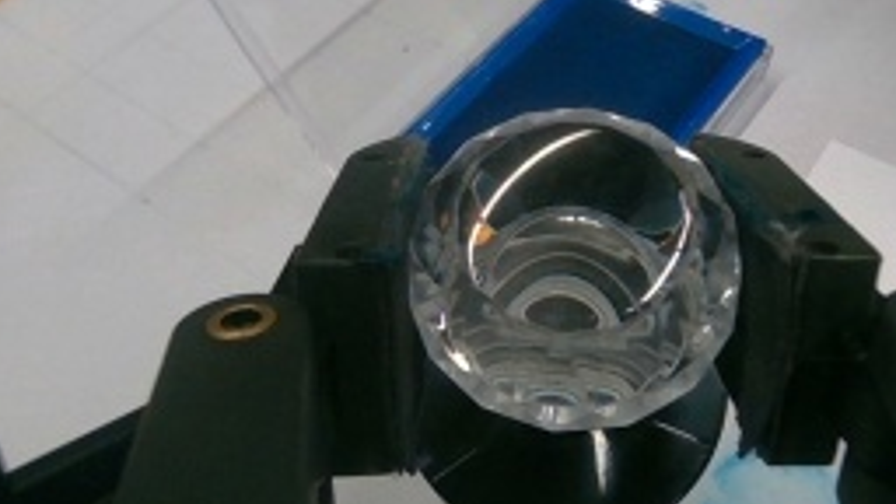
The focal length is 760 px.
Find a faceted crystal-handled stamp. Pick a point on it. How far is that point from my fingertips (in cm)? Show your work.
Where the fingertips would meet: at (552, 216), depth: about 10.8 cm
Faceted crystal-handled stamp: at (572, 278), depth: about 9.3 cm
Forward = object depth - fingertip depth = 9.3 - 10.8 = -1.5 cm
Right of the fingertips: about 0.2 cm
Down from the fingertips: about 0.8 cm
Total distance = sqrt(forward^2 + right^2 + down^2) = sqrt((-1.5)^2 + 0.2^2 + 0.8^2) = 1.7 cm
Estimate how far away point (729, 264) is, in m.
0.092
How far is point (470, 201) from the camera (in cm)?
9.4
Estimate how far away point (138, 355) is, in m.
0.241
